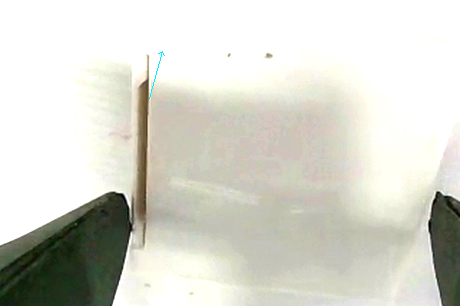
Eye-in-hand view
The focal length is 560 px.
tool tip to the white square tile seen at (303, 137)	2.3 cm.
